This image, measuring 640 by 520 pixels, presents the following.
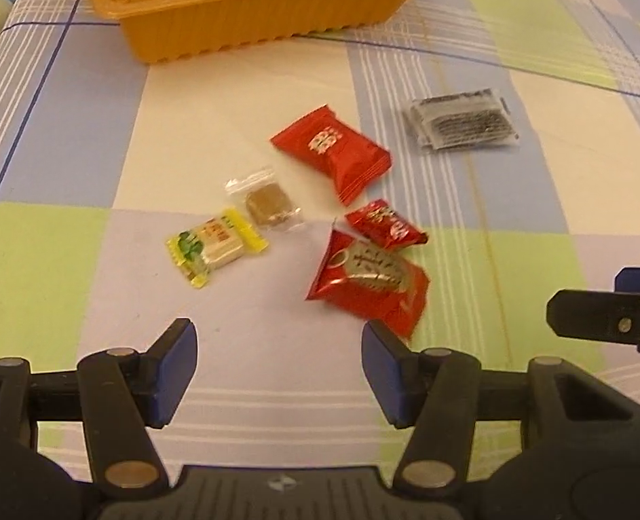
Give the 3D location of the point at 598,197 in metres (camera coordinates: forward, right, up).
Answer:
(0.348, 0.217, 0.043)

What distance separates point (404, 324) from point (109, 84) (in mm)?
247

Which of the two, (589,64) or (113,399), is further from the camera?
(589,64)

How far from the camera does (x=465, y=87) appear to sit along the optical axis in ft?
1.25

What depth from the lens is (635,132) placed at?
0.41m

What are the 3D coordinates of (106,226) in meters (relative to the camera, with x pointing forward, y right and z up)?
(0.259, -0.116, 0.017)

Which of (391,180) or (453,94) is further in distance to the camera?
(453,94)

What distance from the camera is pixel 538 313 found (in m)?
0.28

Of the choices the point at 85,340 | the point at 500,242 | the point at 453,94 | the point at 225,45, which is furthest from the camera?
the point at 453,94

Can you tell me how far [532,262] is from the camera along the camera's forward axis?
30.4 cm

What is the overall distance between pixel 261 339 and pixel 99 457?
0.600ft

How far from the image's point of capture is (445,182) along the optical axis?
32.2 centimetres

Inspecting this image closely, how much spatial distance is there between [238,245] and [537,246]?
0.19 m

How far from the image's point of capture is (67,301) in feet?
0.77

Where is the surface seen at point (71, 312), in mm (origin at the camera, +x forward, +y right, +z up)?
(232, -123, -29)

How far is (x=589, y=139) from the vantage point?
1.251 feet

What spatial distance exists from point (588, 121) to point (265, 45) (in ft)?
0.95

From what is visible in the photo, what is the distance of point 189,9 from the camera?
0.914 feet

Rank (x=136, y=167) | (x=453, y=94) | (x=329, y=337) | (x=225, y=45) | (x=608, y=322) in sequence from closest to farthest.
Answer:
(x=608, y=322)
(x=329, y=337)
(x=136, y=167)
(x=225, y=45)
(x=453, y=94)

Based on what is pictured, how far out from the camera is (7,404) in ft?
0.24

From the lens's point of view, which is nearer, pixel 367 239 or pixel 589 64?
pixel 367 239

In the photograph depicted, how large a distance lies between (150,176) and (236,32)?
0.415 feet

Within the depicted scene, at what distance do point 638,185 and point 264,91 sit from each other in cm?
31.7
